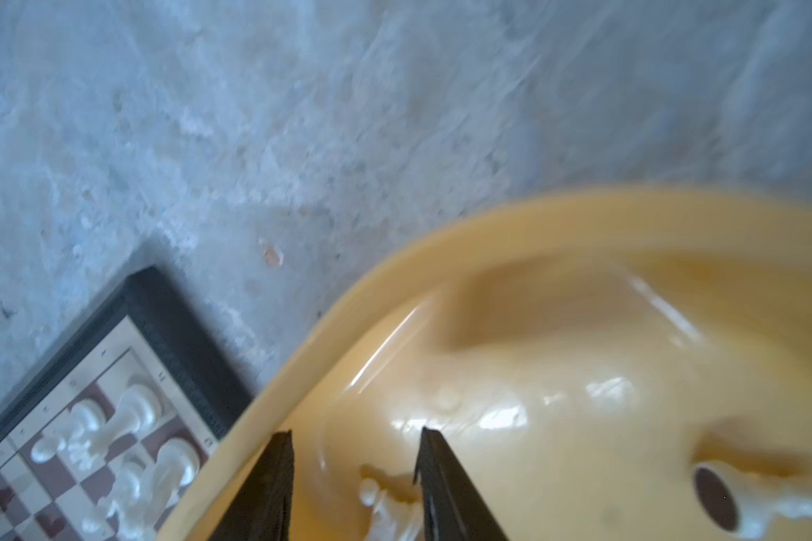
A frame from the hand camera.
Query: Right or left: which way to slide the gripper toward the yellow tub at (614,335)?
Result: right
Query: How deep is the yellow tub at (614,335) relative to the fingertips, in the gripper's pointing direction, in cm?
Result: 1.6 cm
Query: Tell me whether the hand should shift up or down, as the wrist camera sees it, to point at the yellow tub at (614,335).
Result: up
